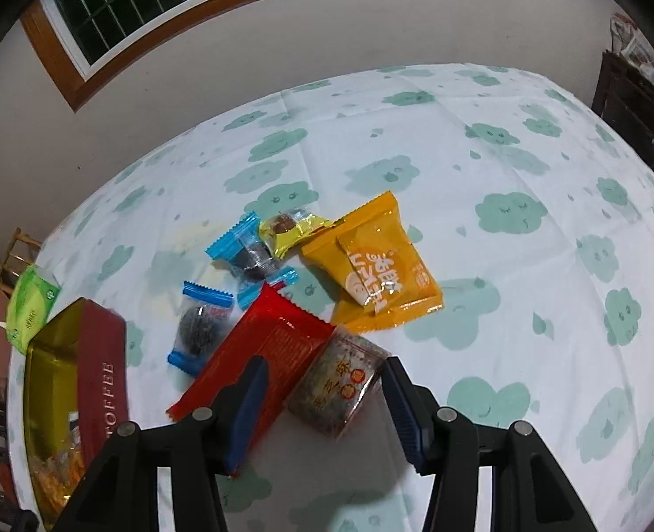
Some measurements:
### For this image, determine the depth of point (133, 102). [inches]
The camera is 28.5 in from point (133, 102).

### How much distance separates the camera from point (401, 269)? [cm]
Roughly 14.4 cm from the viewpoint.

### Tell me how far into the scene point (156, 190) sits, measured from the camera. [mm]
The depth is 297 mm.

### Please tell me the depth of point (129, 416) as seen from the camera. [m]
Estimated at 0.147 m.

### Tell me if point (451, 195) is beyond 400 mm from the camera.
No

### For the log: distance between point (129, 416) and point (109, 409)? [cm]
2.2 cm

